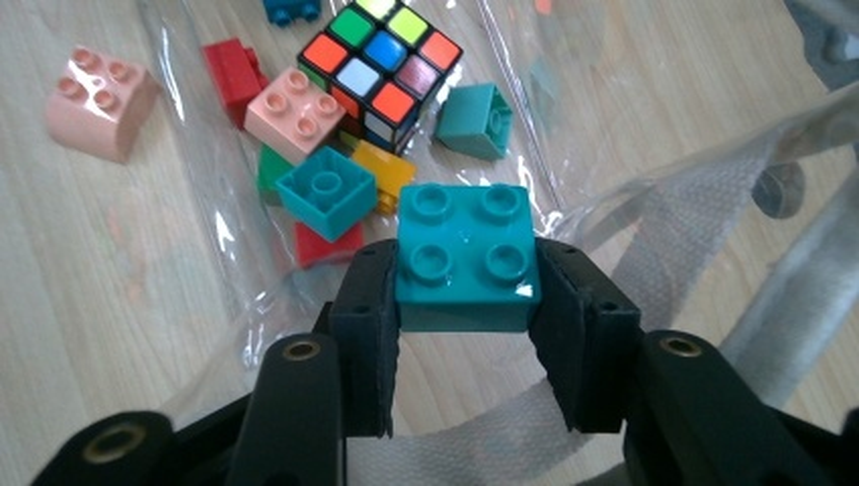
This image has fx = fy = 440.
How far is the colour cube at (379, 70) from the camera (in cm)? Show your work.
Actual span ≈ 5.6 cm
Edges: (319, 33), (427, 100)
Apparent span = √((427 − 319)² + (100 − 33)²) = 127 px
Depth = focal length × actual span ÷ apparent span = 440 × 5.6 ÷ 127 = 19.4 cm
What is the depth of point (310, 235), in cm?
20.8
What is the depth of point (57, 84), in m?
0.20
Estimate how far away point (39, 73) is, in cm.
22.3
